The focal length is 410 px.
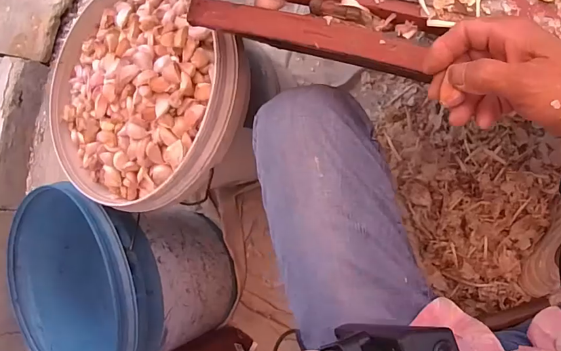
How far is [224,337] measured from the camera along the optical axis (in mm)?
861

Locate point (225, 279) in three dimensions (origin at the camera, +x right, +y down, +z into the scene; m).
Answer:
(-0.112, 0.199, 0.763)

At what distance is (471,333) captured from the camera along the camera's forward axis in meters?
0.337

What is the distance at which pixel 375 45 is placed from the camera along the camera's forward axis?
0.304 m

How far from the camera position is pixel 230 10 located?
13.34 inches

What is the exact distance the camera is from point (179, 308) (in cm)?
61.1

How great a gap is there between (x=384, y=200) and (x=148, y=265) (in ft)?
1.152

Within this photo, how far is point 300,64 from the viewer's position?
78.5 cm

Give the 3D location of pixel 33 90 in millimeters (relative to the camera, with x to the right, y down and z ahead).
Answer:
(-732, -219, 997)

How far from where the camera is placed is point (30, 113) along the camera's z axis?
102.2cm

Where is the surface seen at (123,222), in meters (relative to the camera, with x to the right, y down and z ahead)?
(-0.226, 0.067, 0.544)

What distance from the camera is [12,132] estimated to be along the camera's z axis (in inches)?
38.85

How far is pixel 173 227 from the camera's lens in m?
0.682

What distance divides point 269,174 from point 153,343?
0.350 m

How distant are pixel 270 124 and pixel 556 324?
0.342m
